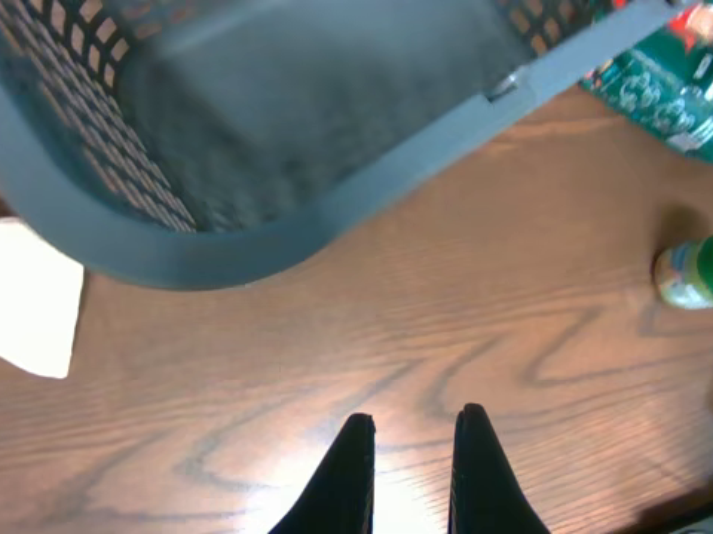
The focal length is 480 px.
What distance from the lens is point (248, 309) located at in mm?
426

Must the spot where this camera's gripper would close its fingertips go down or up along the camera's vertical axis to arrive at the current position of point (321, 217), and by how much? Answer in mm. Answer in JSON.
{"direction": "up", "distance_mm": 51}

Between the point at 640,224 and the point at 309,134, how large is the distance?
0.354 m

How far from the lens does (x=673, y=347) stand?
470mm

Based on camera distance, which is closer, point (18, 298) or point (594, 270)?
point (18, 298)

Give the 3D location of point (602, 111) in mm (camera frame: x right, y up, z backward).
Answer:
(269, 170, -512)

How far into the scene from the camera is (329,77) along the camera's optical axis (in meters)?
0.441

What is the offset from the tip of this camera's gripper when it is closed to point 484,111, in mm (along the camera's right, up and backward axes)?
(45, 92, -84)

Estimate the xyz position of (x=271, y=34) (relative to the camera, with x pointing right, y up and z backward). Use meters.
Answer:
(-0.077, 0.211, -0.440)

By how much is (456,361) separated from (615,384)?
0.163 metres

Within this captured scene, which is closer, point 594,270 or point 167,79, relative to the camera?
point 167,79

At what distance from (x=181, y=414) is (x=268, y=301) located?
11.6cm

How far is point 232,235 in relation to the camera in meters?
0.158

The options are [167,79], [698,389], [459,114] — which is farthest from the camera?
[698,389]

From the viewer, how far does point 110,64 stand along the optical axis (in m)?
0.389

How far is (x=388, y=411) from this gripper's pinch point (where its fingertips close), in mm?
343

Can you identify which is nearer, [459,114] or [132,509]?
[459,114]

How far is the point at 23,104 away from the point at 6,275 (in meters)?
0.253

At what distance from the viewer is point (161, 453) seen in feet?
1.300

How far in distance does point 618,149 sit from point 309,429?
0.429 m

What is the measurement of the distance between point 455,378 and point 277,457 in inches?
6.67

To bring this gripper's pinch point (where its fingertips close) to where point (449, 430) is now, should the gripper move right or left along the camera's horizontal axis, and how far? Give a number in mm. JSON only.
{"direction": "right", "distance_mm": 80}

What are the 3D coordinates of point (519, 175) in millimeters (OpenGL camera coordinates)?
(166, 93, -484)

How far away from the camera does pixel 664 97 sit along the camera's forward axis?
0.457 meters

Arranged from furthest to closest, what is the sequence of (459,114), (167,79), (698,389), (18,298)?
(698,389) → (167,79) → (18,298) → (459,114)

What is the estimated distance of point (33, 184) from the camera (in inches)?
6.00

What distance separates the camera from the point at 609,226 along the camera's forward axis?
48.7cm
